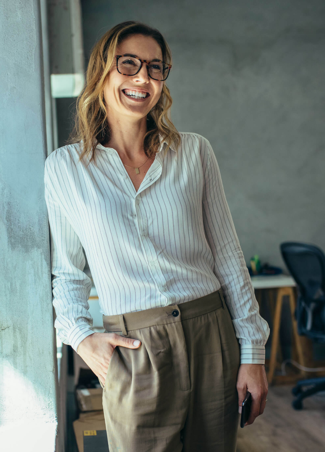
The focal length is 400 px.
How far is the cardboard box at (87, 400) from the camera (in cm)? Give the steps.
Opposite edges: (77, 399), (102, 399)
Real size ≈ 12.9 cm
Apparent size = 102 − 77 = 25 px
Depth = focal length × real size / apparent size = 400 × 12.9 / 25 = 206.4 cm
